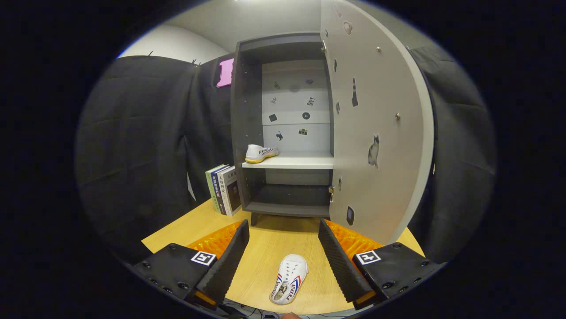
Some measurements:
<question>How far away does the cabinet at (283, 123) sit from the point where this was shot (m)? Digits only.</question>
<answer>0.707</answer>
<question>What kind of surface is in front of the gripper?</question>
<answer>It is a light wood-coloured tabletop.</answer>
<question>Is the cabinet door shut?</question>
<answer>No, the cabinet door is open.</answer>
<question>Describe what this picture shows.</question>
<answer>A gripper with two dark jaws and orange parts reaches over a wooden surface where a white shoe lies. Behind it is an open grey cabinet with another white shoe on its shelf, and some books stand to the left. Dark cloth hangs on both sides.</answer>
